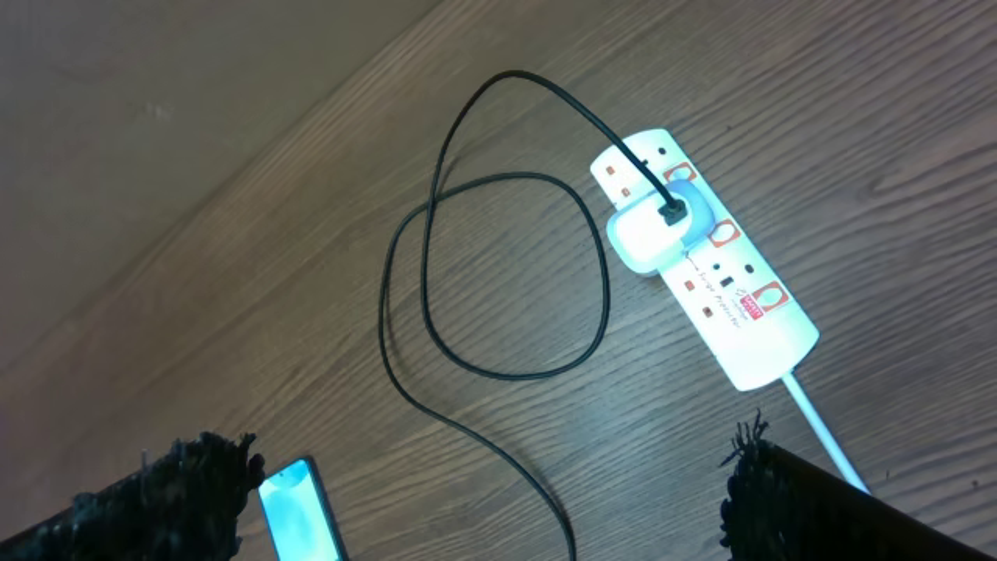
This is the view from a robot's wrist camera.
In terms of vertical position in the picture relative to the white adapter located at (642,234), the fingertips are further down.
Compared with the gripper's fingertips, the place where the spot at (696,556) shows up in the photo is lower.
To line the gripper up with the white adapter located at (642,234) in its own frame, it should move 4.0 in to the right and 1.9 in down.
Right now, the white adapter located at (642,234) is 11.3 in from the gripper tips.
